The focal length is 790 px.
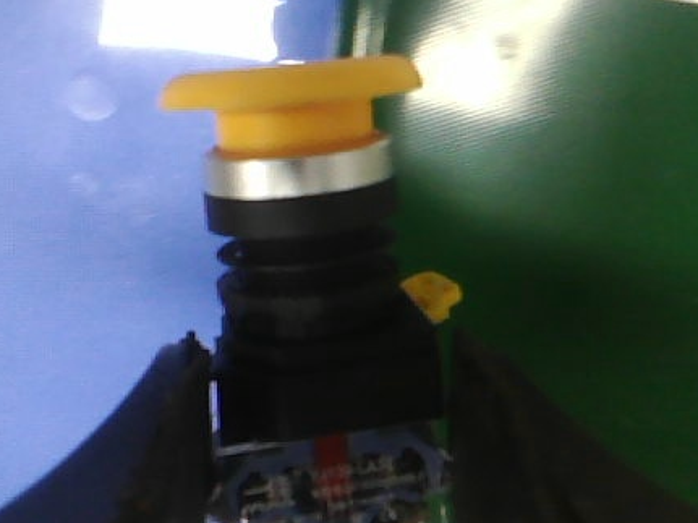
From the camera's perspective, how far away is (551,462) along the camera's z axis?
8.8 centimetres

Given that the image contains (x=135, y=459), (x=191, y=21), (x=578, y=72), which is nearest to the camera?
(x=135, y=459)

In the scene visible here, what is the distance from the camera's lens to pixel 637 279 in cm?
18.6

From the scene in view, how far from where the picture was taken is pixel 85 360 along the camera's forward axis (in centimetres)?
25.5

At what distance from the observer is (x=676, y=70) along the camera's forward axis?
0.566 ft

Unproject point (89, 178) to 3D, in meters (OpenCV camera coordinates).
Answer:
(-0.079, -0.025, 0.240)

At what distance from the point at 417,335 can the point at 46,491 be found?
0.06 metres

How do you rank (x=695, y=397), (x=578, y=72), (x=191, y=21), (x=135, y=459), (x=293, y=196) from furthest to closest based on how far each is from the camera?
(x=191, y=21) → (x=695, y=397) → (x=578, y=72) → (x=293, y=196) → (x=135, y=459)

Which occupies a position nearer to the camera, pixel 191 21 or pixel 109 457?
pixel 109 457

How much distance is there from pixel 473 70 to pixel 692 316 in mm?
77

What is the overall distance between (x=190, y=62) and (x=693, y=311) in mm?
151

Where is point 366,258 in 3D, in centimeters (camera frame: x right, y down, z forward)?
(0.3, -0.1, 11.9)

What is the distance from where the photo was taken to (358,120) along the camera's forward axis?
0.392 ft

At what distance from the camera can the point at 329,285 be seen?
0.384 feet

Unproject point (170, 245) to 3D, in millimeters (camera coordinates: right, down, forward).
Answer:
(-56, -5, 246)

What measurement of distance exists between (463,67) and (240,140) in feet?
0.24

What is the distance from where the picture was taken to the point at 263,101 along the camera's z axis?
4.38 inches

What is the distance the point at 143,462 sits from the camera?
87 mm

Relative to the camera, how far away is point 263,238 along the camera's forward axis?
115 millimetres

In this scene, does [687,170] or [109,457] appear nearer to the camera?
[109,457]

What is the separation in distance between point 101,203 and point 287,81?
14.8 centimetres

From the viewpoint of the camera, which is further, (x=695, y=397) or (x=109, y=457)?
(x=695, y=397)

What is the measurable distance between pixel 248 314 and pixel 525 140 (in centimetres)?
8.7
